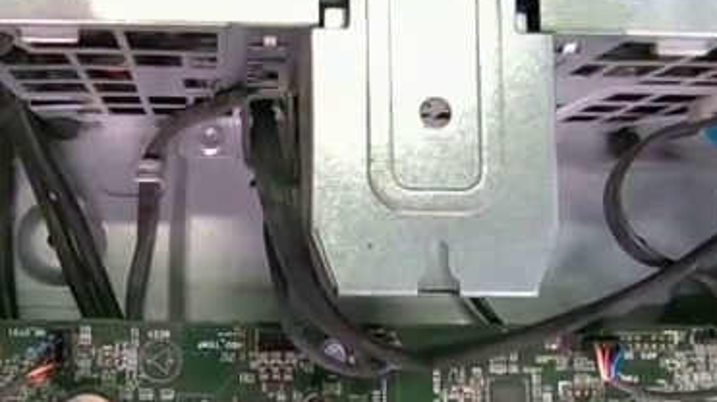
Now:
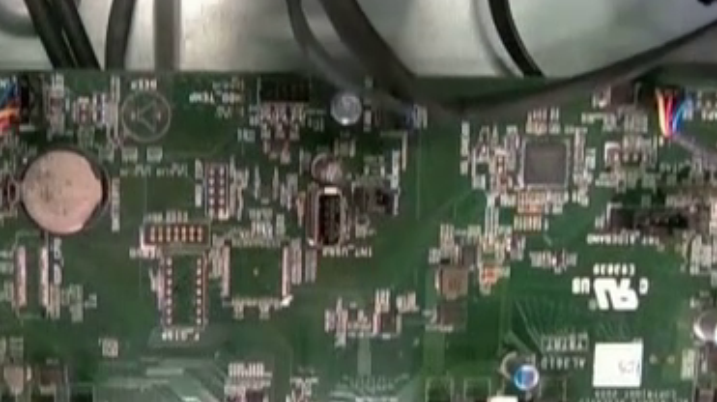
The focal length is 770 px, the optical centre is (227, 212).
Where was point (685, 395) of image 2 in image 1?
out of view
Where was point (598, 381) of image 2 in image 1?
out of view
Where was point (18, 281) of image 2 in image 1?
out of view
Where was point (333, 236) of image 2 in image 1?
out of view
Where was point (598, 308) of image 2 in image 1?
out of view
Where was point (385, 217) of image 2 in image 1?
out of view
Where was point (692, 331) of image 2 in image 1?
out of view
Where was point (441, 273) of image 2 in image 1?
out of view
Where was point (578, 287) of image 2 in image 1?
out of view
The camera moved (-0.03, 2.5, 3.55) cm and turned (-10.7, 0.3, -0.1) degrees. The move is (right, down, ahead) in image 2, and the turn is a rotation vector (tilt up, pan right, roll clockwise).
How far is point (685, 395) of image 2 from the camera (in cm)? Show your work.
Same point in image 1: out of view, so can't triangulate
Depth by eye ≈ 20.3 cm
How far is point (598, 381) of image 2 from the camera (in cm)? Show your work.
Same point in image 1: out of view, so can't triangulate
Depth by eye ≈ 20.2 cm
